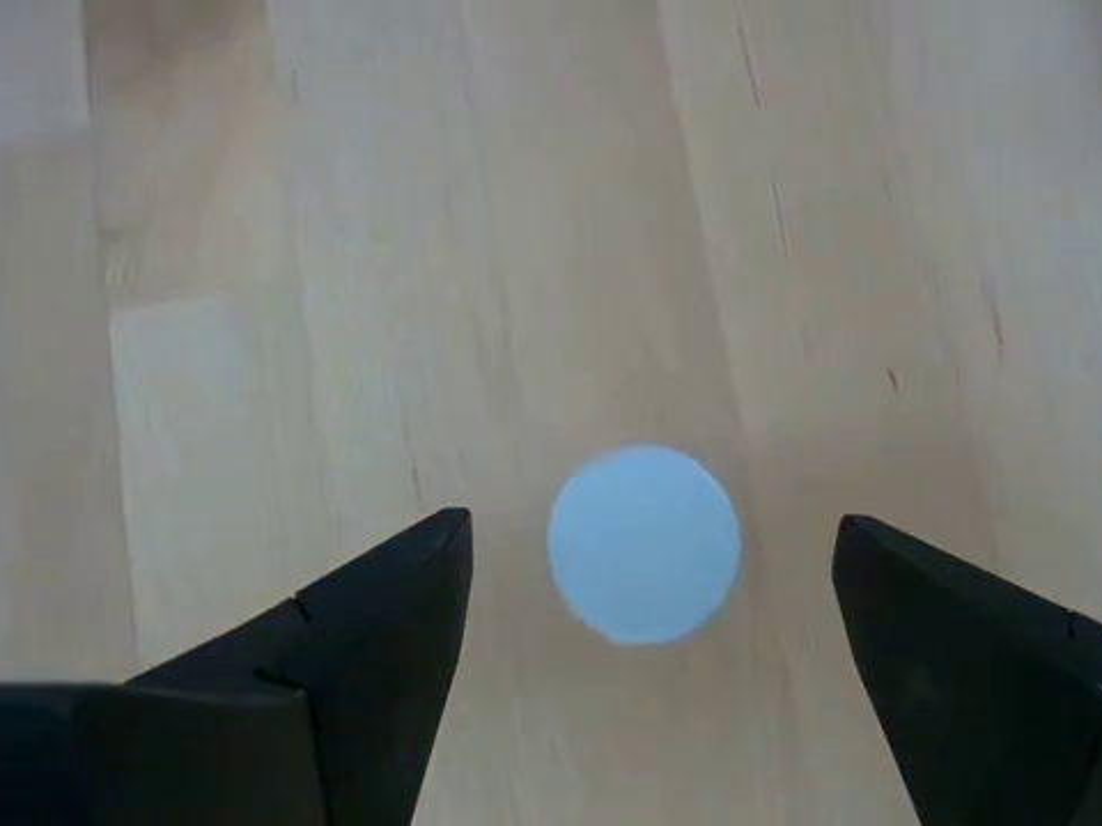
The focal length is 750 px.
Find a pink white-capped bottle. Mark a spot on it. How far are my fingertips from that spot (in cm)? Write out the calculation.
Where the fingertips would meet: at (658, 551), depth ≈ 11.0 cm
Pink white-capped bottle: at (643, 542), depth ≈ 9.9 cm
Forward = object depth − fingertip depth = 9.9 − 11.0 = -1.1 cm
Right of the fingertips ≈ -0.3 cm
Down from the fingertips ≈ -0.3 cm
Straight-line distance = √(forward² + right² + down²) = √((-1.1)² + (-0.3)² + (-0.3)²) = 1.2 cm
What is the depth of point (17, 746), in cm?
3.5
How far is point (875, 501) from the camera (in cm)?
15.6
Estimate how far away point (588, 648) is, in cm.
15.7
